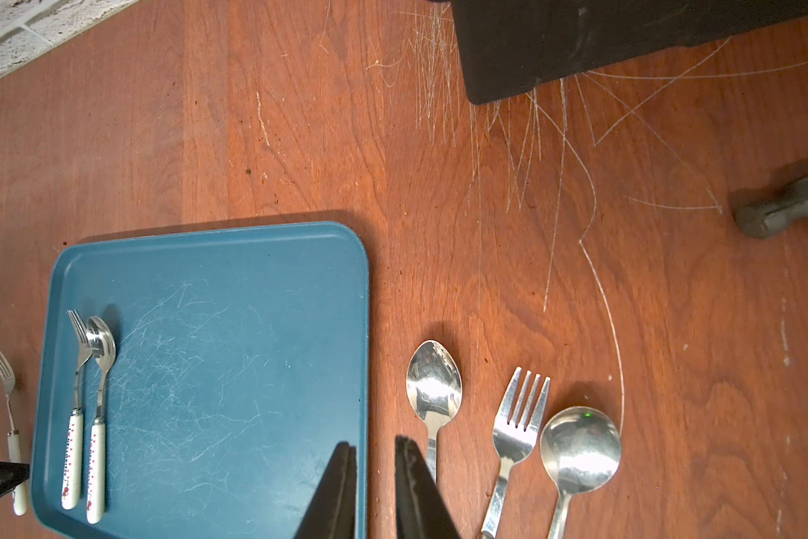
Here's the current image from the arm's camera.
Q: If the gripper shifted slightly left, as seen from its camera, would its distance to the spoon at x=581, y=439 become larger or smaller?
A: Larger.
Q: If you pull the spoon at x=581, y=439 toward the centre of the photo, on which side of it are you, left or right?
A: Left.
